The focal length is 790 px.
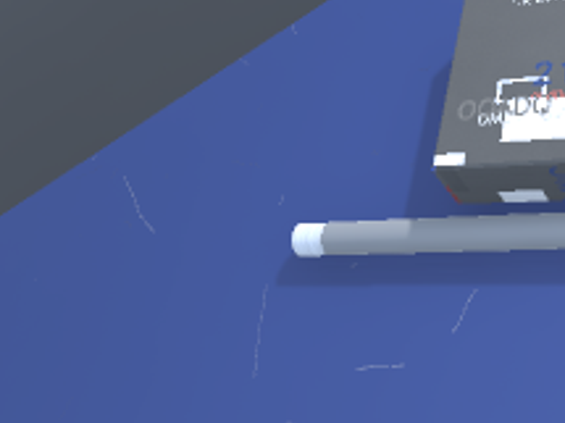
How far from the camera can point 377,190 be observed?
0.795ft

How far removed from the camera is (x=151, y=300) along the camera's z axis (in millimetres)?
270

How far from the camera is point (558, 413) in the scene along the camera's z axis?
7.16 inches

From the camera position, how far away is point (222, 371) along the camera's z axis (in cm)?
24.2

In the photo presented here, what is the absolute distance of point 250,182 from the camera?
27.2 cm

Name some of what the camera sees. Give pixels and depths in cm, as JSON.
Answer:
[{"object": "pen", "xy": [466, 235], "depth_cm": 20.7}]

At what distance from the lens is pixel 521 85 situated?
8.03 inches

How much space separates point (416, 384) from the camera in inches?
8.12
